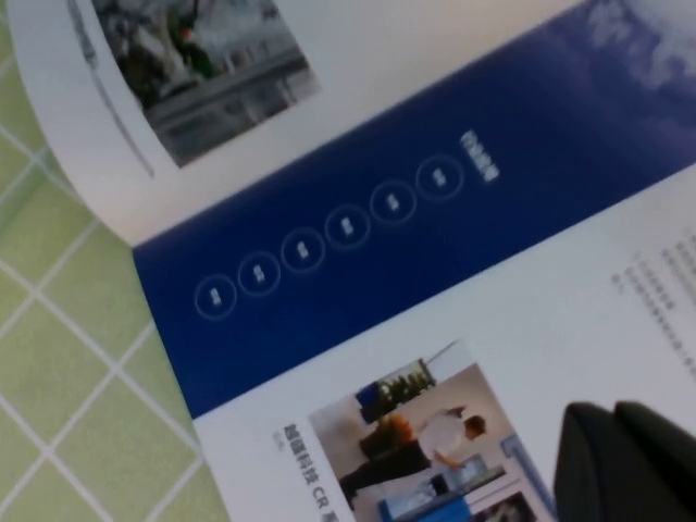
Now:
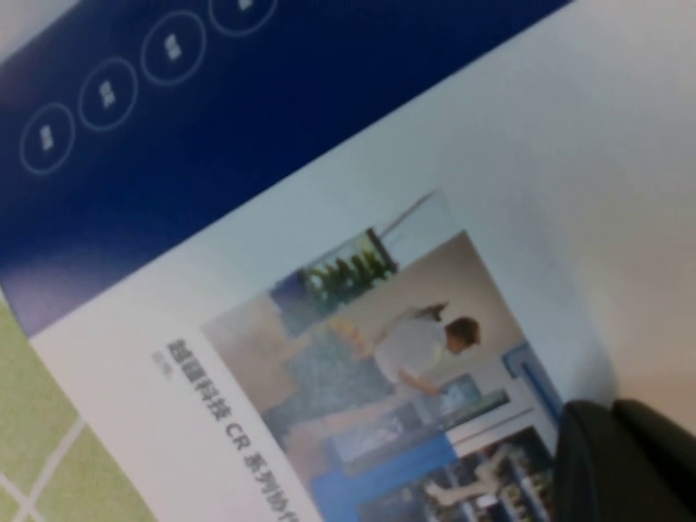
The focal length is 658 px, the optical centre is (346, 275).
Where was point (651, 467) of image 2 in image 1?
on the gripper
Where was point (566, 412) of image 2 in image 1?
on the gripper
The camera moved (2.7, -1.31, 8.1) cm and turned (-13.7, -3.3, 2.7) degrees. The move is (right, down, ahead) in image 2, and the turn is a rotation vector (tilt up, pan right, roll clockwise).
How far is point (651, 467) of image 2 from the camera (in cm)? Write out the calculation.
In image 1: it moves with the camera, so can't triangulate
Depth by eye ≈ 9.4 cm
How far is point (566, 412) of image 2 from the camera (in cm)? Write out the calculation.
In image 1: it moves with the camera, so can't triangulate
Depth by eye ≈ 11.5 cm
